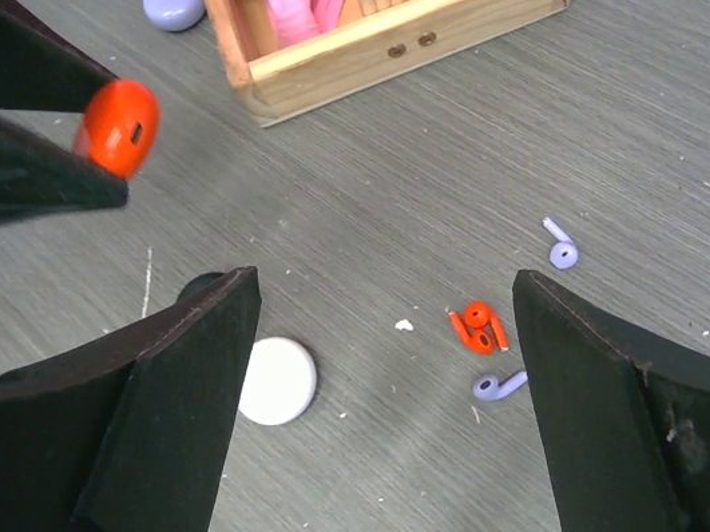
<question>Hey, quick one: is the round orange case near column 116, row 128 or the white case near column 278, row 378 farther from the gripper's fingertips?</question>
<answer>The white case</answer>
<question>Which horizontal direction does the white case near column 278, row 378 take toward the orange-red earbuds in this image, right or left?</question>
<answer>Right</answer>
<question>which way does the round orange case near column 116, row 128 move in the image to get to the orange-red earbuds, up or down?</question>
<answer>Down</answer>
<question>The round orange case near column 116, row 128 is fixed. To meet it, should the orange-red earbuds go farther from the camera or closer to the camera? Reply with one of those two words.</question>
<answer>Closer</answer>
